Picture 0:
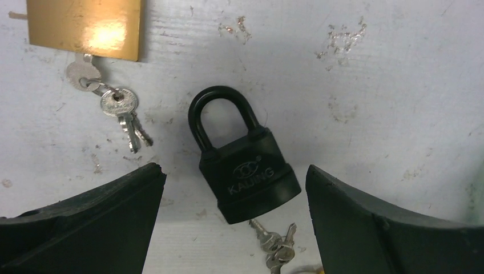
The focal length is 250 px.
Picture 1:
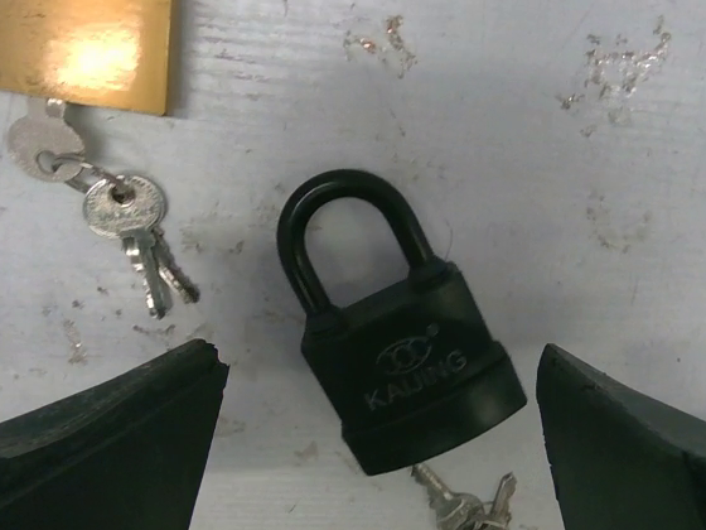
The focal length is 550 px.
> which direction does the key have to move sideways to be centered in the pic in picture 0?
right
